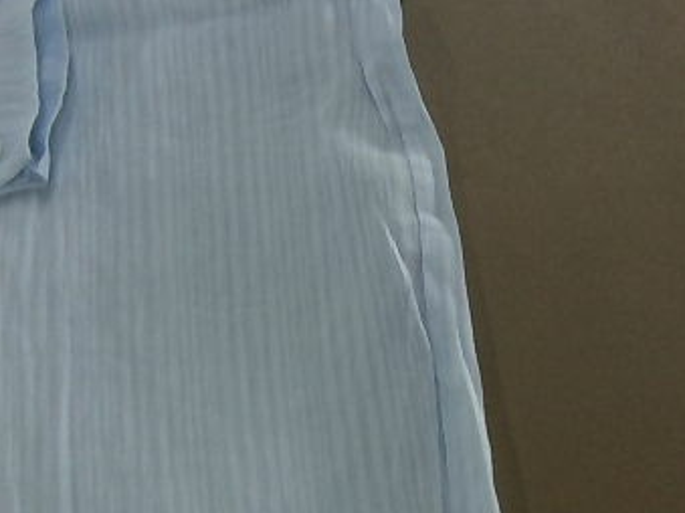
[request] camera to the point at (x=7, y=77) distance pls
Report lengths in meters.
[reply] about 0.348 m
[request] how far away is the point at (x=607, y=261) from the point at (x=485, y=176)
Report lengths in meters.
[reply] about 0.049 m
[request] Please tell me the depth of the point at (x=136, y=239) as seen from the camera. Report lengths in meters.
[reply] about 0.325 m
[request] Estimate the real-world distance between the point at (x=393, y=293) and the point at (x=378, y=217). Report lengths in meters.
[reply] about 0.027 m
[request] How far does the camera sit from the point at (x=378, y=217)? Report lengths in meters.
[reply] about 0.307 m
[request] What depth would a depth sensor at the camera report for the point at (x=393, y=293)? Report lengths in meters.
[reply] about 0.298 m
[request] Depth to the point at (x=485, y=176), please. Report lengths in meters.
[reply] about 0.306 m
